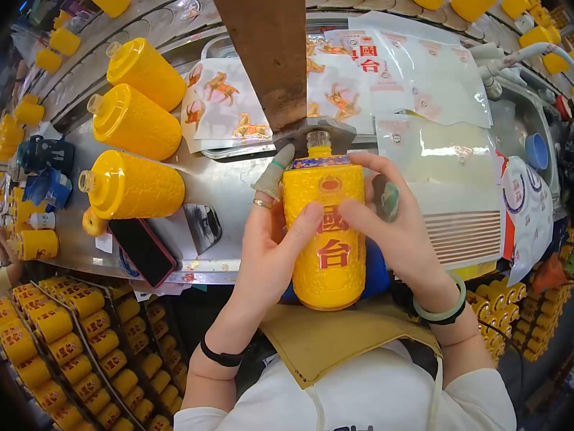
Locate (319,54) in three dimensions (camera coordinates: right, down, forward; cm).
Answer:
(5.6, -28.7, 31.5)

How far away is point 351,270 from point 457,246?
25.4 cm

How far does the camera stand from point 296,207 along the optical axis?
0.207 metres

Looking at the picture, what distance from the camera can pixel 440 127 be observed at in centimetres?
30.0

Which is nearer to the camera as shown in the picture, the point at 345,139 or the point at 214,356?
the point at 214,356

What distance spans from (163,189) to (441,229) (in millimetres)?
442

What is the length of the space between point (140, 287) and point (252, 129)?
0.680m

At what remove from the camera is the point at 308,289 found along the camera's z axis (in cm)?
22.5

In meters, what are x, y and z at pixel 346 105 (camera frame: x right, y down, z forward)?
(0.096, -0.178, 0.319)

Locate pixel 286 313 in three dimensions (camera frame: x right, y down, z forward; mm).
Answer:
(-1, 133, 280)

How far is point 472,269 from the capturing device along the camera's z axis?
302 millimetres

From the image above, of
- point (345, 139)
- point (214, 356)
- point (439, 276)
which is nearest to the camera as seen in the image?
point (439, 276)

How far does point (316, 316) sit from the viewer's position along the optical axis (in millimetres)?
251

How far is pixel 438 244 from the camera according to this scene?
0.304 meters

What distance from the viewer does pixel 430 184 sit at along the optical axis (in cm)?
30.1

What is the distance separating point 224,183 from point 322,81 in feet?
0.786

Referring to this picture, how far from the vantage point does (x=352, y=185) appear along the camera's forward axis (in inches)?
7.85

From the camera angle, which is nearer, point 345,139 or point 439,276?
point 439,276

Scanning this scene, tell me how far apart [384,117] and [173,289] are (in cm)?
75.2

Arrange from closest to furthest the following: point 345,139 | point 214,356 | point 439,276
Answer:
1. point 439,276
2. point 214,356
3. point 345,139

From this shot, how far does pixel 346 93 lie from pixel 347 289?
0.298m

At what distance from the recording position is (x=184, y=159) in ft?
1.151
